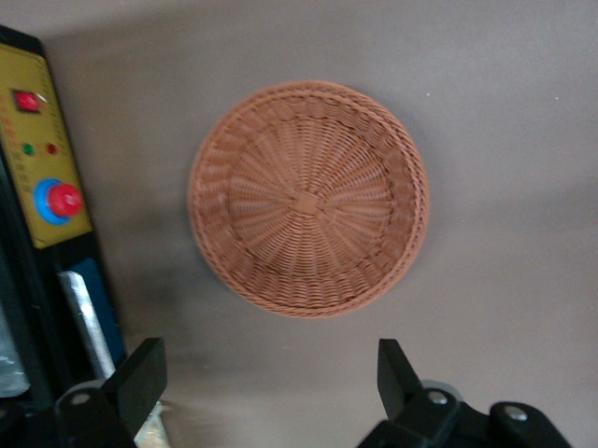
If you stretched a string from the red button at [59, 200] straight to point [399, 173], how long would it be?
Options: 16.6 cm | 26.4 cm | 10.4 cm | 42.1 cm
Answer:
42.1 cm
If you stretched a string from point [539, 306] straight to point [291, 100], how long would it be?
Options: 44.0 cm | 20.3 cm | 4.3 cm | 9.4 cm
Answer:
44.0 cm
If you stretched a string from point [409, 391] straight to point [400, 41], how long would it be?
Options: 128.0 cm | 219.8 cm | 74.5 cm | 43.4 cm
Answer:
43.4 cm
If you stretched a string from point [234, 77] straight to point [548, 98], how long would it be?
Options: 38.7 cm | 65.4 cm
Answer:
38.7 cm
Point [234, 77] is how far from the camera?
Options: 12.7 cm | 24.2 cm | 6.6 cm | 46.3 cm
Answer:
46.3 cm
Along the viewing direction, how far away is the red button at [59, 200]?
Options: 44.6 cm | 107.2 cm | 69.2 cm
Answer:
44.6 cm
